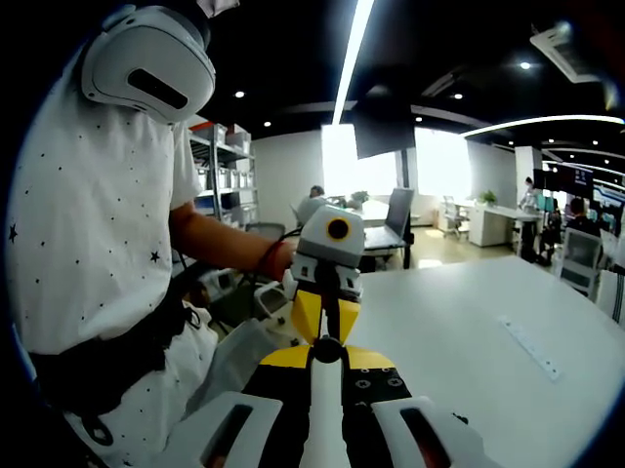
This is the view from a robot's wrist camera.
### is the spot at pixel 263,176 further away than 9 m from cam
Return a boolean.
false

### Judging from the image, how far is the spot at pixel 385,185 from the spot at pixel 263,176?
2.76 m

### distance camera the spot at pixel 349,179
4.32 m

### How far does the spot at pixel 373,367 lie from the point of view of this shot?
0.08 m

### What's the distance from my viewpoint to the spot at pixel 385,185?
4.30 m

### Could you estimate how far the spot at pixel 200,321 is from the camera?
0.27 m

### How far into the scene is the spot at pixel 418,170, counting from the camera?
4.26 m

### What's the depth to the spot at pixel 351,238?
0.24 m

